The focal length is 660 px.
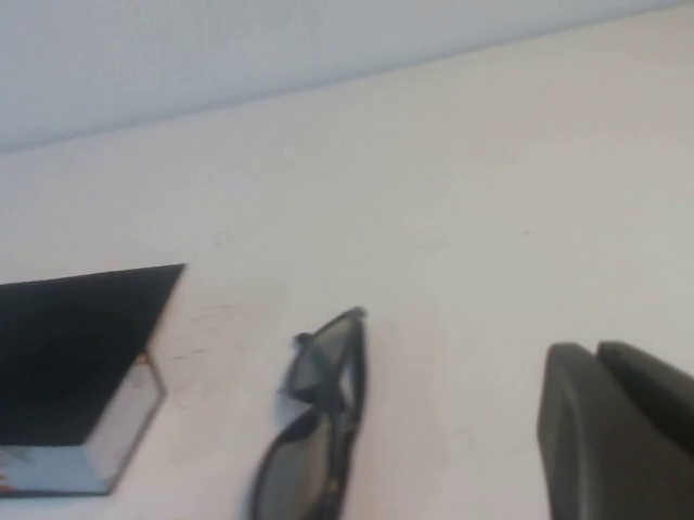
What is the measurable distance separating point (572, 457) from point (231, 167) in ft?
1.867

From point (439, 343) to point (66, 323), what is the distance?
212mm

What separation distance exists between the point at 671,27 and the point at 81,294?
2.032 feet

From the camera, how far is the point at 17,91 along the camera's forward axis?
745 mm

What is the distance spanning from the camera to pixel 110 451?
325mm

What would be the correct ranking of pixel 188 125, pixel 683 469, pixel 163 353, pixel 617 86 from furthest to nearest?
pixel 188 125, pixel 617 86, pixel 163 353, pixel 683 469

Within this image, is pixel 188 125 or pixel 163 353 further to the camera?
pixel 188 125

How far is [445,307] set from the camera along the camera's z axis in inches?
15.16

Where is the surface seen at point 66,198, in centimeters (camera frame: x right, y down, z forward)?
(-27.9, -7.6, 66.5)

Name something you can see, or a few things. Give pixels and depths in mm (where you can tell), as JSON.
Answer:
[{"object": "glasses", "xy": [316, 434]}, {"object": "case", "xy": [81, 359], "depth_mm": 348}]

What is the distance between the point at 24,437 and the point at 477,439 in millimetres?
209

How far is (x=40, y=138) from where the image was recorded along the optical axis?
782mm

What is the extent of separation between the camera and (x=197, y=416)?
13.86 inches

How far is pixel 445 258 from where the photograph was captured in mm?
426

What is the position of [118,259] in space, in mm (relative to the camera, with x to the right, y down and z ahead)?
(-180, -12, 527)

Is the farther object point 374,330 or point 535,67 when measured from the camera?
point 535,67

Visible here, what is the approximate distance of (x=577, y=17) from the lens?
2.382ft

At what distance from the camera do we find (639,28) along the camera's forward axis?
2.272ft
